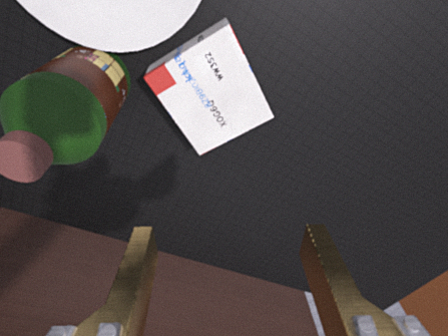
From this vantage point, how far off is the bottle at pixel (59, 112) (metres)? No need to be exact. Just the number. 0.19
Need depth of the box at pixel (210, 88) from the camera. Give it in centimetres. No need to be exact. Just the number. 27
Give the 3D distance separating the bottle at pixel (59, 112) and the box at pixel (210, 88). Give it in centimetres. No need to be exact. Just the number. 13
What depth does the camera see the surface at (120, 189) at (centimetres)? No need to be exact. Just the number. 39
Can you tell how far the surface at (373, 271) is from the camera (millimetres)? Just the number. 549
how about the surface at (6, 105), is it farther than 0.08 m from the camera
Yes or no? Yes
